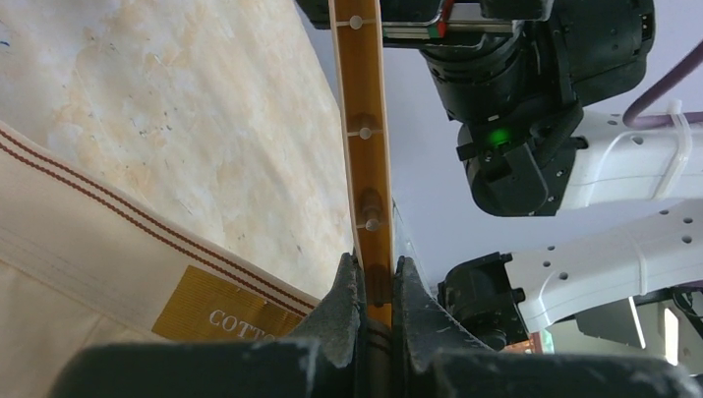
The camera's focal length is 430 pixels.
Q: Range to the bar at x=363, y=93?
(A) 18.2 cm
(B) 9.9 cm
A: (B) 9.9 cm
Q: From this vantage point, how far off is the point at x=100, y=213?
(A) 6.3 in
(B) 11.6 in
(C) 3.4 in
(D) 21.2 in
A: (A) 6.3 in
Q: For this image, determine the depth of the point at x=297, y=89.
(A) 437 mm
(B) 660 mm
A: (A) 437 mm
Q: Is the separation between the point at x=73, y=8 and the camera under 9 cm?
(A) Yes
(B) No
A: (B) No
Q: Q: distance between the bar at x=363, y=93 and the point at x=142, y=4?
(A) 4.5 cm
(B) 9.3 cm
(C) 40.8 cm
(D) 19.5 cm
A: (D) 19.5 cm
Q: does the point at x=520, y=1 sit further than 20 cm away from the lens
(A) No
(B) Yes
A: (A) No
